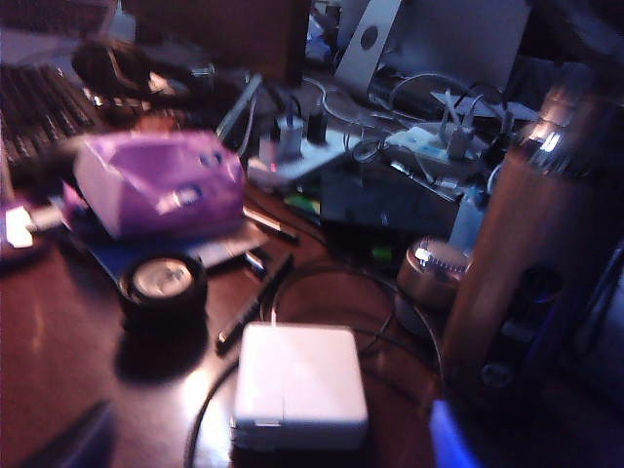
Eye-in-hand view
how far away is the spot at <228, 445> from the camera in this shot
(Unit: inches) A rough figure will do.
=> Approximately 11 in.
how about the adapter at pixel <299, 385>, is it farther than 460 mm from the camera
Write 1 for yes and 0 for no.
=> 0
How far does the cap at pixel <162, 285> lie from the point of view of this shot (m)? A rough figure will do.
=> Approximately 0.33 m.
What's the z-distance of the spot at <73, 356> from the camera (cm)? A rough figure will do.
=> Approximately 31 cm.
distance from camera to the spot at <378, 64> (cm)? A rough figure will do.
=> Approximately 108 cm.
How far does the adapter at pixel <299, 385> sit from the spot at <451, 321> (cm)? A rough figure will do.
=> Approximately 12 cm.
